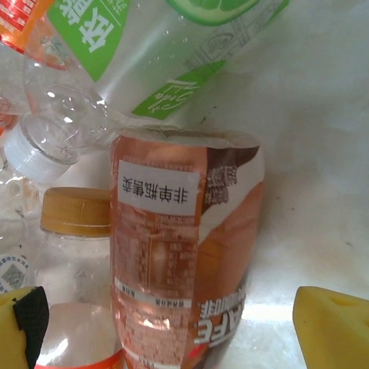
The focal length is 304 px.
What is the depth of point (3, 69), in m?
0.15
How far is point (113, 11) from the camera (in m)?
0.10
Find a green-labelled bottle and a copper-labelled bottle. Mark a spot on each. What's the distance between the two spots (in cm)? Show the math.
Green-labelled bottle: pixel (153, 46), depth ≈ 10.1 cm
Copper-labelled bottle: pixel (183, 261), depth ≈ 9.7 cm
Difference in the image plane ≈ 7.2 cm
Depth difference = 10.1 - 9.7 = 0.4 cm
Total distance = sqrt(difference in the image plane^2 + depth difference^2) = sqrt(7.2^2 + 0.4^2) = 7.2 cm
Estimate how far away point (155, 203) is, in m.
0.09
